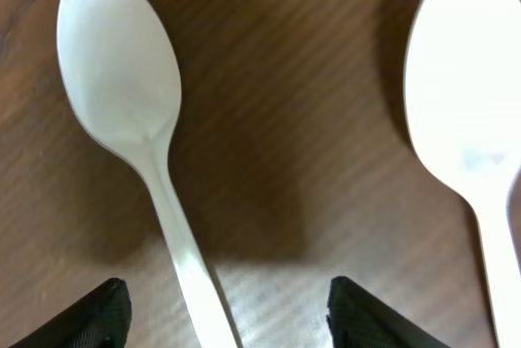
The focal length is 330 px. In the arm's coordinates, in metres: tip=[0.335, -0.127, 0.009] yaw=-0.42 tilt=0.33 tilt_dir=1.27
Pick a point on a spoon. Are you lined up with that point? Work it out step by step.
Spoon: pixel (474, 67)
Going straight down, the gripper lands at: (225, 277)
Error right in the picture ≈ 0.075 m
Error up in the picture ≈ 0.070 m
Picture right, in the arm's axes = (cos(yaw), sin(yaw)) = (cos(-0.42), sin(-0.42)) = (0.913, -0.408)
Picture up, in the arm's axes = (-sin(yaw), cos(yaw)) = (0.408, 0.913)
Move = error right × picture right + error up × picture up = 0.075 × (0.913, -0.408) + 0.070 × (0.408, 0.913) = (0.097, 0.033) m
Target = tip + move = (0.335, -0.127) + (0.097, 0.033) = (0.432, -0.094) m
Length of the move = √(0.097² + 0.033²) = 0.102 m
Lined up (within 0.02 m)? 0.102 ≥ 0.02, so no
